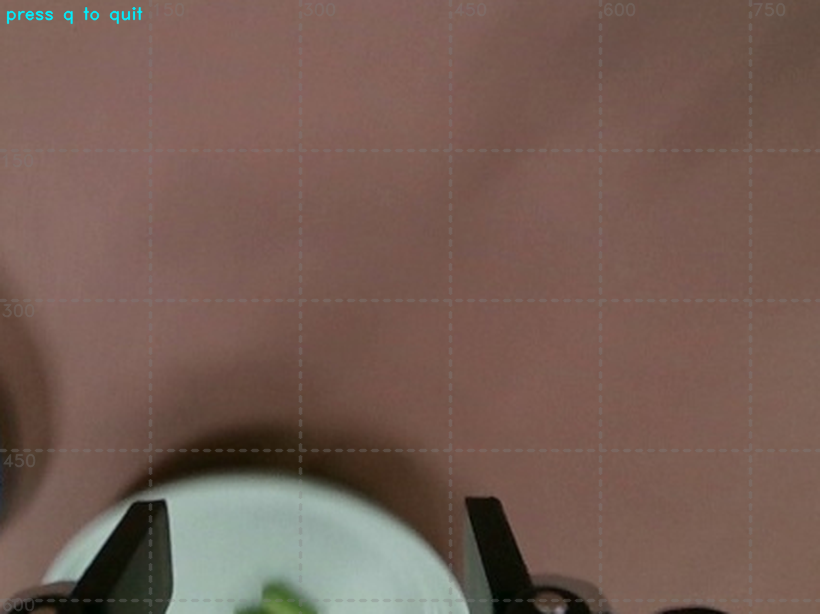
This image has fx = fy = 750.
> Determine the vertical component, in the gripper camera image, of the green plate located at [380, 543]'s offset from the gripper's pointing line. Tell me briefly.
You need 3 inches down.
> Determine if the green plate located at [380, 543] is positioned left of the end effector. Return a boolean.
false
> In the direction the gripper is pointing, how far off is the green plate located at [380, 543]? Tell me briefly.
Roughly 6 inches ahead of the tips.
